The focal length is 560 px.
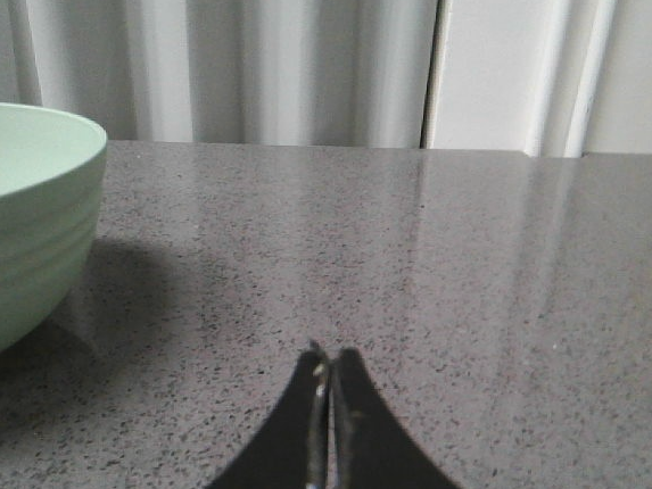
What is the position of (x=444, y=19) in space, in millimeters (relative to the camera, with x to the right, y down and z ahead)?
(132, -250, 620)

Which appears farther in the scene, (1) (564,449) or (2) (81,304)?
(2) (81,304)

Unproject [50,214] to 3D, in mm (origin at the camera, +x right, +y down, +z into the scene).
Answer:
(-103, -11, 211)

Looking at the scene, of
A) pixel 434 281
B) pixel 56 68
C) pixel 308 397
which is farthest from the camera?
pixel 56 68

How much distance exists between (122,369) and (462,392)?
15.7 centimetres

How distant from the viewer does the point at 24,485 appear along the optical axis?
0.20 m

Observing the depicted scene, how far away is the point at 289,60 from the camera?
624 mm

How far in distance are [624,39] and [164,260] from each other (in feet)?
1.85

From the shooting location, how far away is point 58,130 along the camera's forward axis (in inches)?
12.00

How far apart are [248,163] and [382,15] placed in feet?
0.75

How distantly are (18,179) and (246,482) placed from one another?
309 millimetres

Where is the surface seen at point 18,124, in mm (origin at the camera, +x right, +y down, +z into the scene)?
(-172, -67, 316)

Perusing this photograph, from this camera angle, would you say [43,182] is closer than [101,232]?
Yes

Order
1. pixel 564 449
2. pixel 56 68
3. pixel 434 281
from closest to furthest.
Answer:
1. pixel 564 449
2. pixel 434 281
3. pixel 56 68

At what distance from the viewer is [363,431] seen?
3.25 inches

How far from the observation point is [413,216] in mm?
456

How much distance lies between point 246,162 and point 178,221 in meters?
0.17

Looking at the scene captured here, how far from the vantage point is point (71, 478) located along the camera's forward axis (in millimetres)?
203

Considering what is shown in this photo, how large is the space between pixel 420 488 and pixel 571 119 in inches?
26.23

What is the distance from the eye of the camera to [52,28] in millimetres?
592

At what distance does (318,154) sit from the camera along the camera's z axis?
2.039 ft

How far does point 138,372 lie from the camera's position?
259 mm
